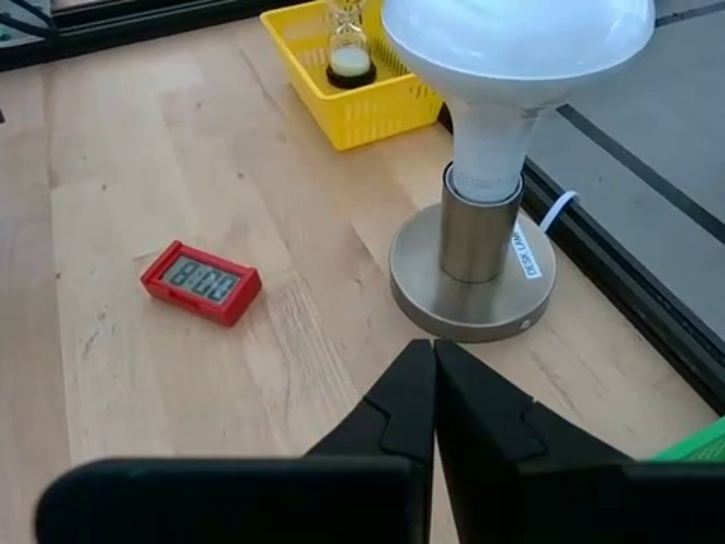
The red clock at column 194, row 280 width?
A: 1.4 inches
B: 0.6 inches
A
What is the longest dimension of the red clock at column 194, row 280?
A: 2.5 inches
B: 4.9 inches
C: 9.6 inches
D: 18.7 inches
A
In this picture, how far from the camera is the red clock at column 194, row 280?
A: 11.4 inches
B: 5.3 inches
A
